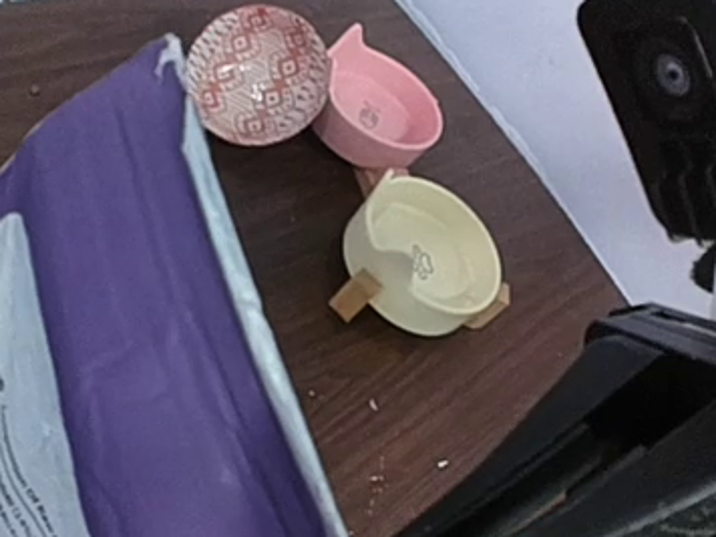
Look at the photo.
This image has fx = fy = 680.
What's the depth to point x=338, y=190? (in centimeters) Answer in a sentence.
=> The distance between the lens and point x=338, y=190 is 58.5 centimeters.
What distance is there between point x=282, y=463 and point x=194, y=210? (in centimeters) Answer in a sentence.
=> Measured point to point, point x=282, y=463 and point x=194, y=210 are 3.8 centimeters apart.
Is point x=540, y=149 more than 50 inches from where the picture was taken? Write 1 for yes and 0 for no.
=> 0
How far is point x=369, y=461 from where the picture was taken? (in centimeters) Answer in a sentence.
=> The camera sees point x=369, y=461 at a depth of 45.1 centimeters.
